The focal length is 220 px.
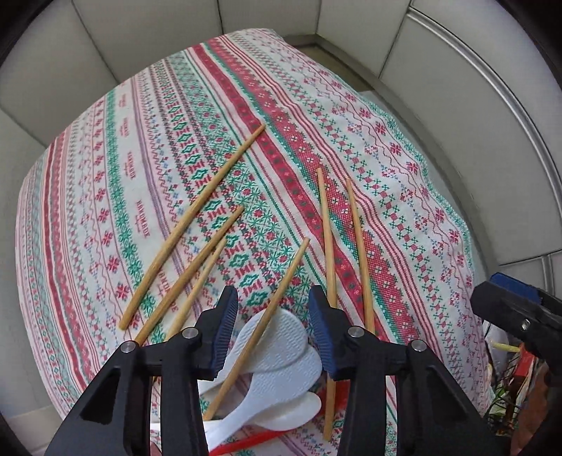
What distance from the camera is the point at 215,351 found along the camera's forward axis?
7.1 centimetres

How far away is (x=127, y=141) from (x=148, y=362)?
24.8 centimetres

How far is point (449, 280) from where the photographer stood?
6.34 inches

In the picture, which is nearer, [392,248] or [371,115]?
[392,248]

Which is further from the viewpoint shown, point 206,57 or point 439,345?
point 206,57

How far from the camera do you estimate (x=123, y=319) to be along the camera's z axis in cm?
15.1

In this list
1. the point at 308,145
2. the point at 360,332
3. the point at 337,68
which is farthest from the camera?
the point at 337,68

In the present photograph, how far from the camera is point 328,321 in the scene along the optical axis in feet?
0.286

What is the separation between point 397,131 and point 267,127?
152mm

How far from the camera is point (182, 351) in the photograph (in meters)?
0.065

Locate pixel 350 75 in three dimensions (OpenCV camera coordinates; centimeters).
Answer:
(30.7, -65.3, 64.9)

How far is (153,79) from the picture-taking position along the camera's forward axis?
0.222 meters

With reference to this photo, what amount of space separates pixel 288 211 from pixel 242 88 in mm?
166

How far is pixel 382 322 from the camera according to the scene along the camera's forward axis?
0.508ft

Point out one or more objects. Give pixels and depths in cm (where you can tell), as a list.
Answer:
- red spoon (253, 438)
- patterned tablecloth (105, 196): 18.1 cm

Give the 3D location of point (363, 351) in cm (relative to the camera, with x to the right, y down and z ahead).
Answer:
(3.2, 4.2, 6.5)

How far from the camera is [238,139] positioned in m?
0.193

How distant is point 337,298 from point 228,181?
134mm
